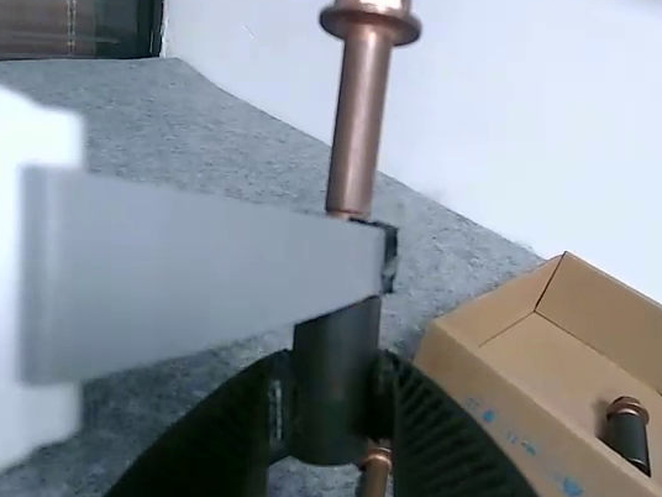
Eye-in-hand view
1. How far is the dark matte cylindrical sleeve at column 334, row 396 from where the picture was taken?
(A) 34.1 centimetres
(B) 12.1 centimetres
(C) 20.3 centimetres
(B) 12.1 centimetres
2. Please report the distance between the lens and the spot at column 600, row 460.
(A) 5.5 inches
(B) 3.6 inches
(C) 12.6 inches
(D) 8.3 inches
(D) 8.3 inches
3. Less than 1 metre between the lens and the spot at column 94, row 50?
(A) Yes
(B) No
(A) Yes
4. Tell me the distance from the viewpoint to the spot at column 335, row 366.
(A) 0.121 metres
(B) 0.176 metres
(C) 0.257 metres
(A) 0.121 metres
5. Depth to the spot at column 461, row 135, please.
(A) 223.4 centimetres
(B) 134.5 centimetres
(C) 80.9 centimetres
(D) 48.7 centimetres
(D) 48.7 centimetres
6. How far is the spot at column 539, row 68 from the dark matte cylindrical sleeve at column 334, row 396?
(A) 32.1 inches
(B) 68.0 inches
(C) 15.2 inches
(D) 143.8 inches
(C) 15.2 inches
